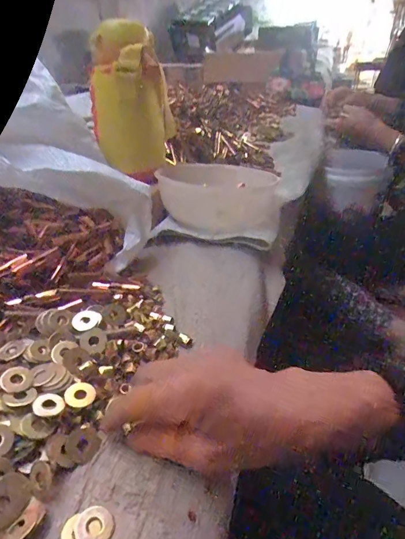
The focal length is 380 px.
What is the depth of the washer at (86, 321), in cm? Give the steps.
Endpoints: (71, 325), (101, 315)
Actual size ≈ 2.6 cm
Size in the image = √((101 - 71)² + (325 - 315)²) = 32 px
Distance from the camera = focal length · actual size / size in the image = 380 · 2.6 / 32 = 30.9 cm
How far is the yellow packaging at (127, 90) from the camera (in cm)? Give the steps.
Endpoints: (120, 18), (141, 180)
Actual size ≈ 20.1 cm
Size in the image = √((141 - 120)² + (180 - 18)²) = 163 px
Distance from the camera = focal length · actual size / size in the image = 380 · 20.1 / 163 = 46.9 cm
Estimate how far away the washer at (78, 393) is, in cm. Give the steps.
Endpoints: (63, 395), (96, 395)
Actual size ≈ 2.3 cm
Size in the image = 96 - 63 = 33 px
Distance from the camera = focal length · actual size / size in the image = 380 · 2.3 / 33 = 26.5 cm
